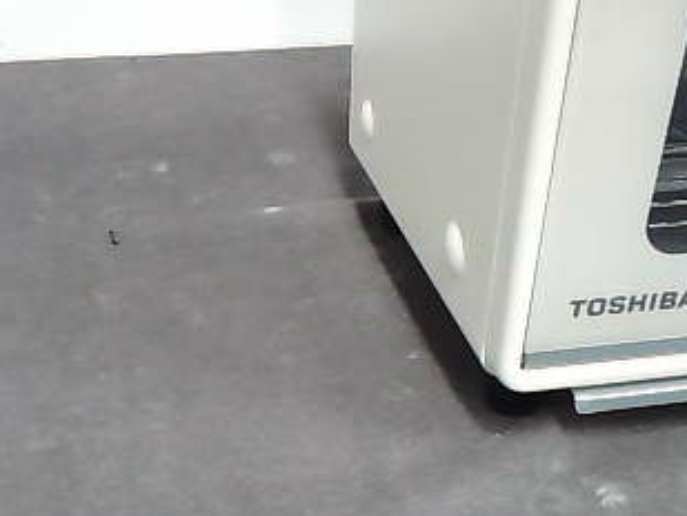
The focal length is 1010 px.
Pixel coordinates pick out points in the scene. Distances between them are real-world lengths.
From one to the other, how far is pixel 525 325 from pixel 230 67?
43.4cm

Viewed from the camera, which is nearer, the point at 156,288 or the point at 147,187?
the point at 156,288

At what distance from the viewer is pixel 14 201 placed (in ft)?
1.646

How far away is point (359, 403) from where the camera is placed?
1.181 ft

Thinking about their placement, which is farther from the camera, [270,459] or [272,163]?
[272,163]

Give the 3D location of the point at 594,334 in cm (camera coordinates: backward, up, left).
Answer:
(-32.2, -2.4, -7.9)

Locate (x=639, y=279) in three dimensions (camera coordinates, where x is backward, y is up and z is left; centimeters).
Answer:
(-31.5, -0.7, -9.0)

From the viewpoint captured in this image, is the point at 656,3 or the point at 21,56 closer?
the point at 656,3

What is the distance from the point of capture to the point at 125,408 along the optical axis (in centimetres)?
35.2

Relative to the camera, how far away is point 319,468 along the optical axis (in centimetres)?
32.7

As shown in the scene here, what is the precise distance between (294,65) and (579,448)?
0.430 m

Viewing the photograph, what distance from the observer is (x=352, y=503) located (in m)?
0.312

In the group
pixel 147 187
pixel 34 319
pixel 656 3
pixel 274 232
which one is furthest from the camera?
pixel 147 187

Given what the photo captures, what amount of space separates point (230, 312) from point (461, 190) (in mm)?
122

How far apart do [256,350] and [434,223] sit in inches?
3.34

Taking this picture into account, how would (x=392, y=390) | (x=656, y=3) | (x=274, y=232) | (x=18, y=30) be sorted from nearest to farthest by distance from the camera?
(x=656, y=3)
(x=392, y=390)
(x=274, y=232)
(x=18, y=30)

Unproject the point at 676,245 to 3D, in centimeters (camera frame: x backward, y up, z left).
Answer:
(-31.2, 0.3, -10.0)

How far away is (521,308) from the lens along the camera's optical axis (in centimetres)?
31.1

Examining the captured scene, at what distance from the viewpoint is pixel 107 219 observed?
48.7 cm

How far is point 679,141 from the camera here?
29.4 centimetres

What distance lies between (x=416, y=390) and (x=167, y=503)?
0.105 metres

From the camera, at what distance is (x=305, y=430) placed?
345mm

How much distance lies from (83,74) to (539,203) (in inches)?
18.10
